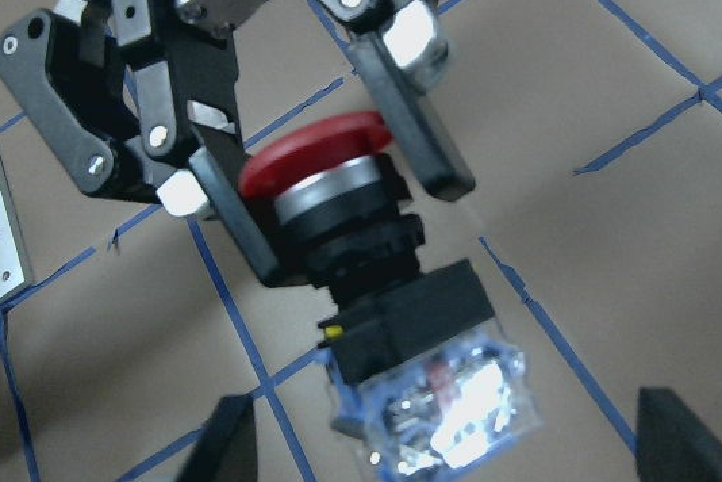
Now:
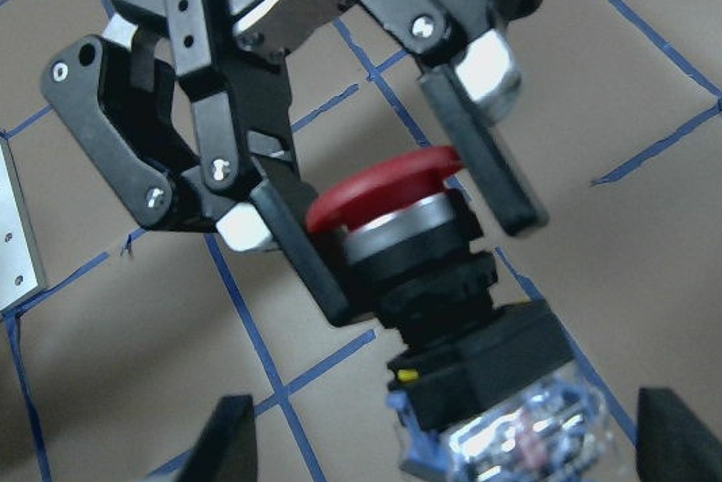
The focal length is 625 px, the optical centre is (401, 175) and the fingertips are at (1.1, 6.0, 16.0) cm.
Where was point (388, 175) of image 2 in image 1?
[316, 136]
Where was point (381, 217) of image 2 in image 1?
[309, 177]
